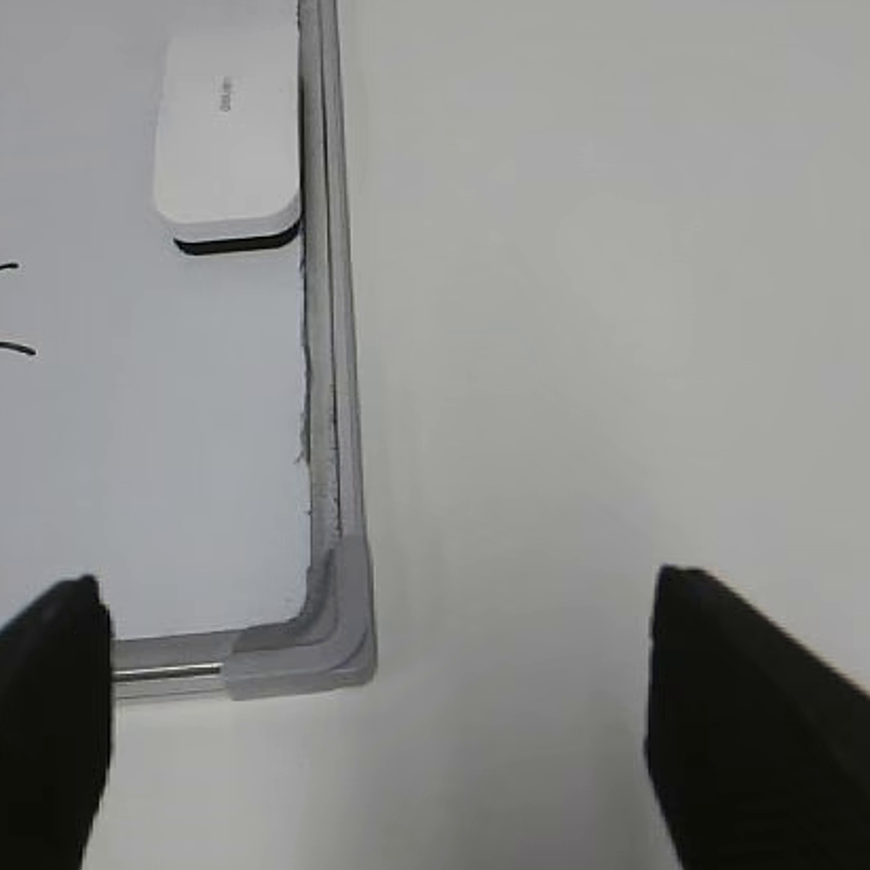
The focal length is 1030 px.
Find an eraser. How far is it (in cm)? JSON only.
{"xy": [229, 136], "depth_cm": 43.8}
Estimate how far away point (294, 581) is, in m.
0.353
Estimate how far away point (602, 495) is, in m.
0.369
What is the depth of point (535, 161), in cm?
47.3
